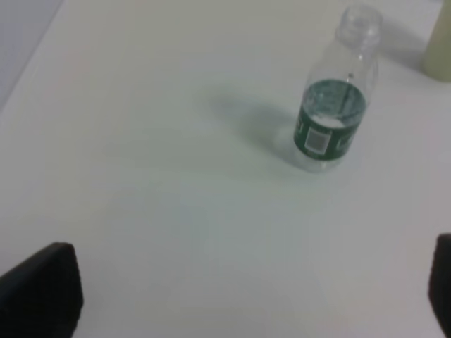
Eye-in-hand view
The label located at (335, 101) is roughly 5 cm across.
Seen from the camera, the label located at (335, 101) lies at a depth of 36 cm.
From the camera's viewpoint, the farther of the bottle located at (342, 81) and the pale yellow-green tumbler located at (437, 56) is the pale yellow-green tumbler.
